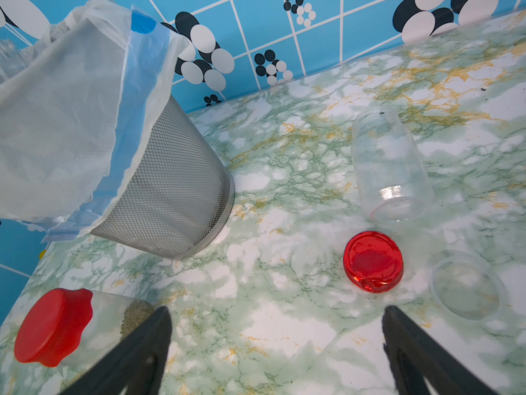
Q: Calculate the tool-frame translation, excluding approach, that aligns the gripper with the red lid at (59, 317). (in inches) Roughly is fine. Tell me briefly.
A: The gripper should go 9 inches left and 5 inches down.
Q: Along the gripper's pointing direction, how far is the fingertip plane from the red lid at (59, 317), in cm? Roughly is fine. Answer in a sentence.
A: The approach-axis offset between the TCP and the red lid at (59, 317) is 9 centimeters.
